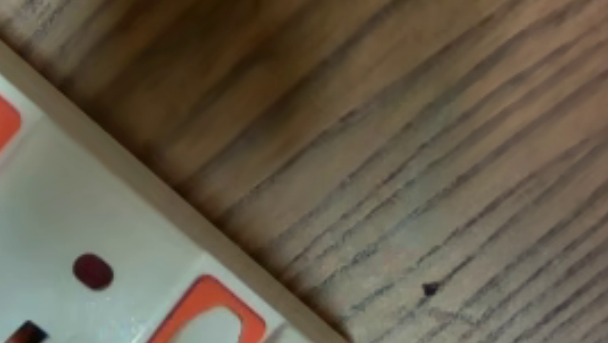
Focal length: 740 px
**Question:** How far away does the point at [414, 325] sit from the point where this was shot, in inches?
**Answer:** about 6.2 inches

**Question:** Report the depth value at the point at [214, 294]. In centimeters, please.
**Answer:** about 12.3 centimeters

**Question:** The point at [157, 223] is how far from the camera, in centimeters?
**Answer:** about 11.8 centimeters

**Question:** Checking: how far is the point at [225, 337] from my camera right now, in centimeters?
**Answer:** about 12.4 centimeters

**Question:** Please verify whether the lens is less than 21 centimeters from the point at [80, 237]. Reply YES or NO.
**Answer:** YES

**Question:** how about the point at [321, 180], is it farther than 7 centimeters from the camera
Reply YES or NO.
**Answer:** YES

